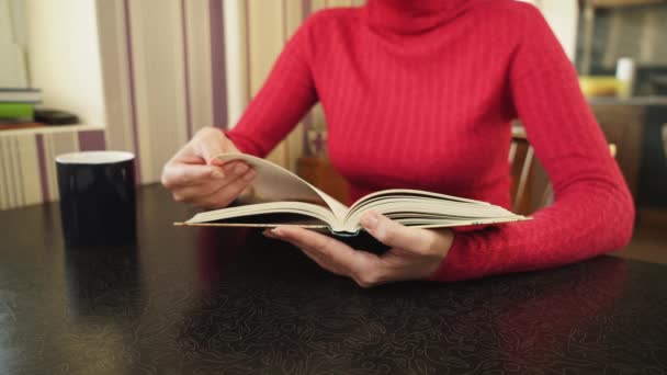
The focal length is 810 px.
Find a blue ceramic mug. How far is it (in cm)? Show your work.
Position in the image: (97, 197)
Endpoints: (92, 151), (102, 246)
Span in pixels = sqrt((102 - 92)^2 + (246 - 151)^2) = 96 px
Physical span ≈ 9.1 cm
Depth = focal length * physical span / span in pixels = 810 * 9.1 / 96 = 76.8 cm
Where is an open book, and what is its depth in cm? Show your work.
Position in the image: (337, 216)
Endpoints: (176, 223), (524, 219)
Span in pixels = sqrt((524 - 176)^2 + (223 - 219)^2) = 348 px
Physical span ≈ 30.1 cm
Depth = focal length * physical span / span in pixels = 810 * 30.1 / 348 = 70.1 cm
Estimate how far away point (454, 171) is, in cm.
98.1
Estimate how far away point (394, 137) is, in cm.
100.9
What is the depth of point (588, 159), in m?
0.84
